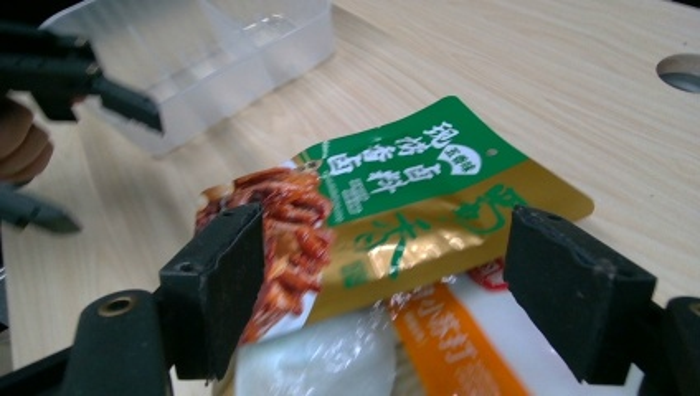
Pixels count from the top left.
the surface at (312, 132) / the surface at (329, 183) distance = 8 cm
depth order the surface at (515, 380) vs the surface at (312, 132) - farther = The surface at (312, 132)
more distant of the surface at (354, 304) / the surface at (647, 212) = The surface at (647, 212)
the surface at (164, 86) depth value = 40 cm
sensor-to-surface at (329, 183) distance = 26 cm
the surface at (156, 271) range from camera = 26 cm
